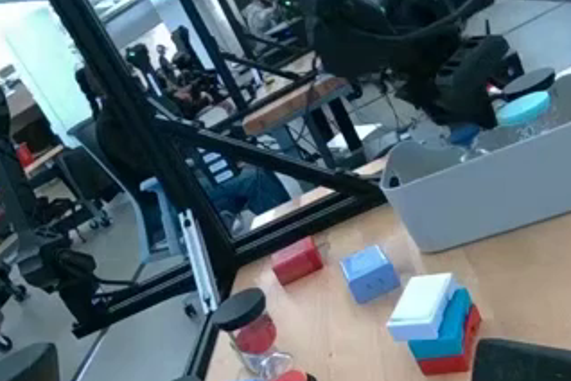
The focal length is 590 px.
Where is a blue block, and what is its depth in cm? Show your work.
Position in the image: (367, 268)
Endpoints: (359, 252), (379, 295)
Span in the image = √((379 − 359)² + (295 − 252)²) = 47 px
Real span ≈ 4.8 cm
Distance from the camera = focal length × real span ÷ span in the image = 590 × 4.8 ÷ 47 = 60.3 cm
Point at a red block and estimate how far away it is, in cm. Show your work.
Position in the image: (298, 261)
Endpoints: (274, 271), (316, 251)
Span in the image = √((316 − 274)² + (271 − 251)²) = 47 px
Real span ≈ 5.5 cm
Distance from the camera = focal length × real span ÷ span in the image = 590 × 5.5 ÷ 47 = 69.0 cm
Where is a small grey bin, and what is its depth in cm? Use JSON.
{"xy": [541, 175], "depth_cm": 50.3}
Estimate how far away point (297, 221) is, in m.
0.819
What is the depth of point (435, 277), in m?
0.440
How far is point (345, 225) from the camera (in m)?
0.758
